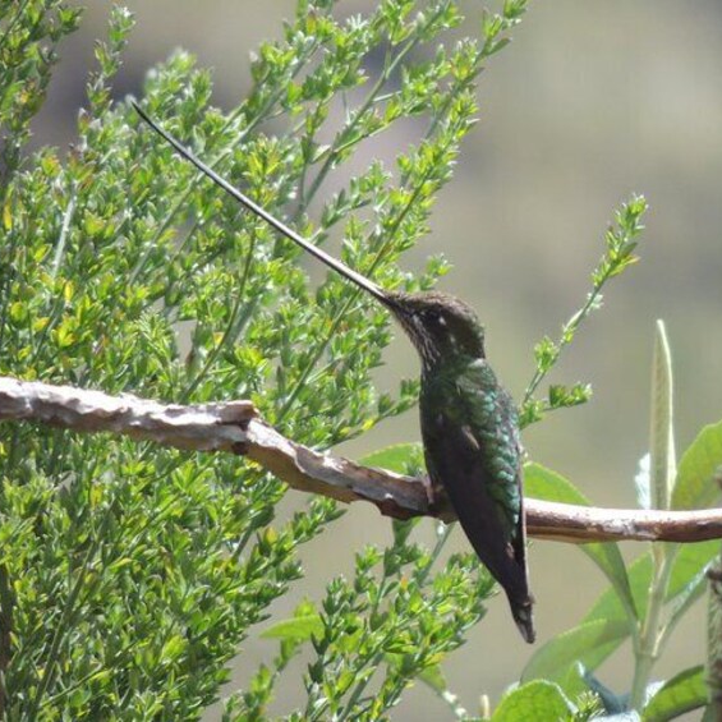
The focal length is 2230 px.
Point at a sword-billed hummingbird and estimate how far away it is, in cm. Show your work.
Pixel: (447, 414)
Edge pixels: (133, 104), (532, 640)
Size in the image = sqrt((532 - 133)^2 + (640 - 104)^2) = 668 px
Actual size ≈ 19.7 cm
Distance = focal length * actual size / size in the image = 2230 * 19.7 / 668 = 65.8 cm
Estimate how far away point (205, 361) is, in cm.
58.0
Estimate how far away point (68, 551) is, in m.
0.563
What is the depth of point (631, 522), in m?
0.557
